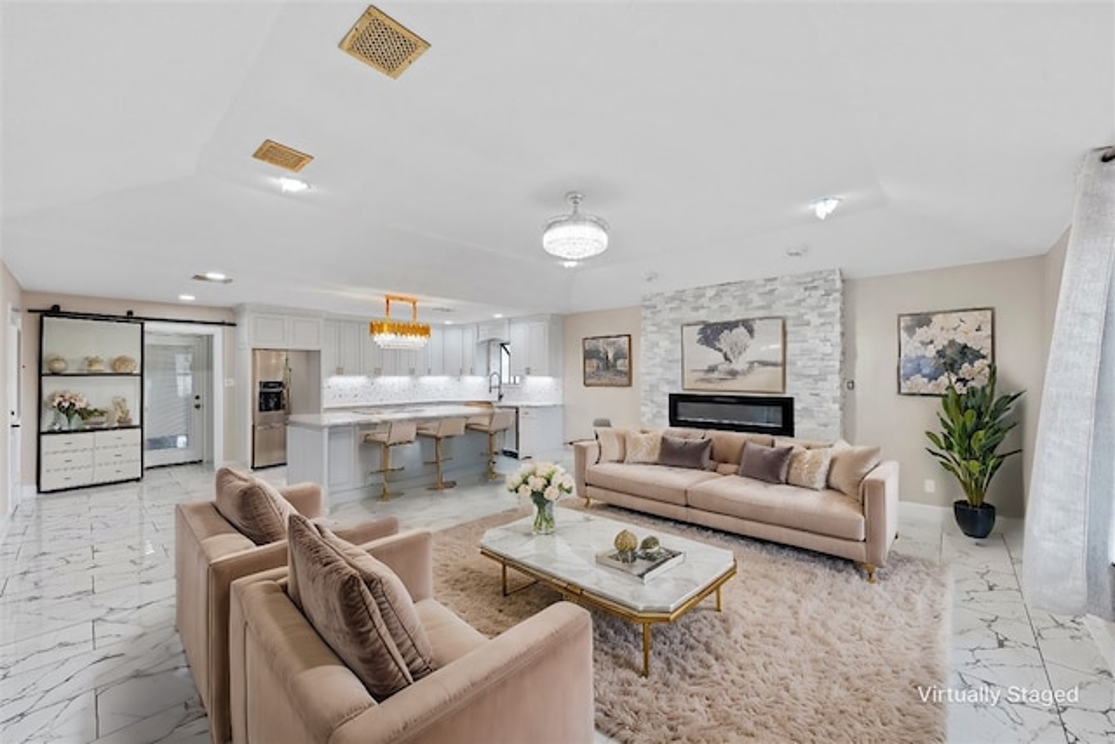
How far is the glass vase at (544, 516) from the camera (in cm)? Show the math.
Opposite edges: (541, 495), (543, 534)
Physical size: about 27.1 cm
Size in pixels = sqrt((543 - 541)^2 + (534 - 495)^2) = 39 px
Focal length: about 500 px
Depth = focal length * physical size / size in pixels = 500 * 27.1 / 39 = 347.4 cm
